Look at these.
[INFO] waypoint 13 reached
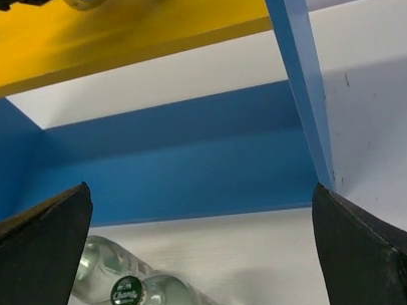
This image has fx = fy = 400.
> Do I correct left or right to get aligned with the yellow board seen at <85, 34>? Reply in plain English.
My answer: left.
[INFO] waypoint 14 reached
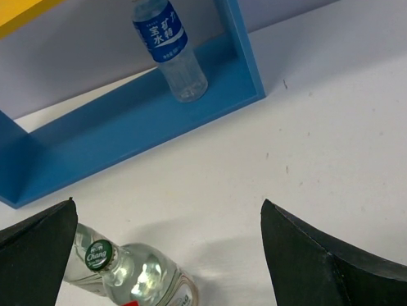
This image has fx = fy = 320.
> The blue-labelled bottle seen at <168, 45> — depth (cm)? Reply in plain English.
47.1 cm, roughly.
